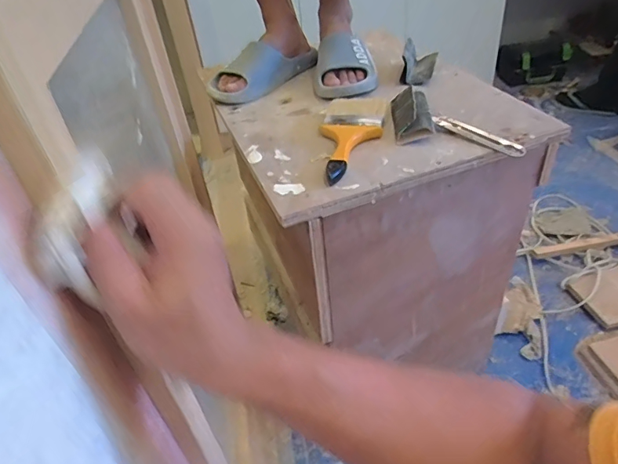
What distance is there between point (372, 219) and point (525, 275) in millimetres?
819

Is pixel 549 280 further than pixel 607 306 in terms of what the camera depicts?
Yes

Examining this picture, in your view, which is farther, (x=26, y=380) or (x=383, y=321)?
(x=383, y=321)

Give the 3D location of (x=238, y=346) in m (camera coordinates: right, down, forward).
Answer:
(-0.042, 0.068, 0.271)

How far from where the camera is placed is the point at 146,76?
64.3 centimetres

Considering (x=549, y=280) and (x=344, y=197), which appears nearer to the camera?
(x=344, y=197)

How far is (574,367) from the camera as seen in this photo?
102.4cm

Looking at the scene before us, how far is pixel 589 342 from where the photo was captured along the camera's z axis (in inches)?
40.58

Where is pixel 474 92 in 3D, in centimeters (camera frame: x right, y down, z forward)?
(28.0, -23.8, 77.5)

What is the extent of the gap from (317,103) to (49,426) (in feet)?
2.13

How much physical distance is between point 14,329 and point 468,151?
0.56m

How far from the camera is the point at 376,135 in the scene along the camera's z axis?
0.66 meters

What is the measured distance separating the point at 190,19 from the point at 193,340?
61.26 inches

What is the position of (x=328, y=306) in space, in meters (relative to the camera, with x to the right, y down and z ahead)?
(0.030, 0.111, 0.677)

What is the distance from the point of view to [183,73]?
1622 millimetres

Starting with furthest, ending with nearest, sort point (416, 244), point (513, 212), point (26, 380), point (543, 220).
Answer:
point (543, 220), point (513, 212), point (416, 244), point (26, 380)

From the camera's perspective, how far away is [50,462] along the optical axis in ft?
0.72

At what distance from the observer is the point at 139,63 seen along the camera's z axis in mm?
625

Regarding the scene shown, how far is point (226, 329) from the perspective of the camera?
0.883 feet

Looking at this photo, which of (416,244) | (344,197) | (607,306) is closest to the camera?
(344,197)

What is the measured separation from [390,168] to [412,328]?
0.33 metres

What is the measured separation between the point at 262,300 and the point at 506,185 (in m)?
0.74

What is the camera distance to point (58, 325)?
249 mm
